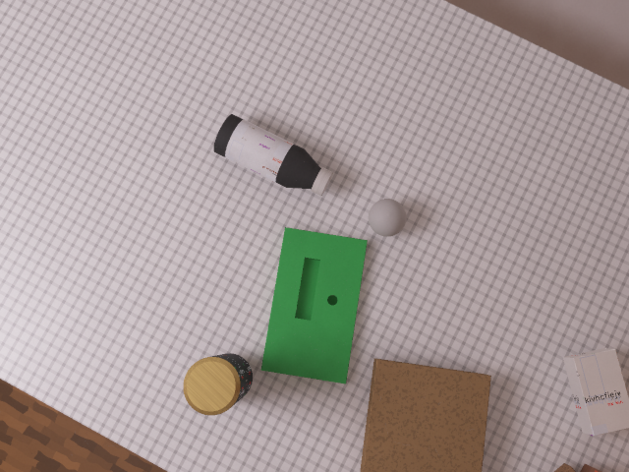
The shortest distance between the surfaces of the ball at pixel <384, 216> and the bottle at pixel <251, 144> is 5.6 cm.
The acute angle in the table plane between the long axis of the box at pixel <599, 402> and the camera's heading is 12°.
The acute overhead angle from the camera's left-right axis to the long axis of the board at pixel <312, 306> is 81°.
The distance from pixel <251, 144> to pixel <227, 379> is 26.3 cm.
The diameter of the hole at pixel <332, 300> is 1.2 cm.
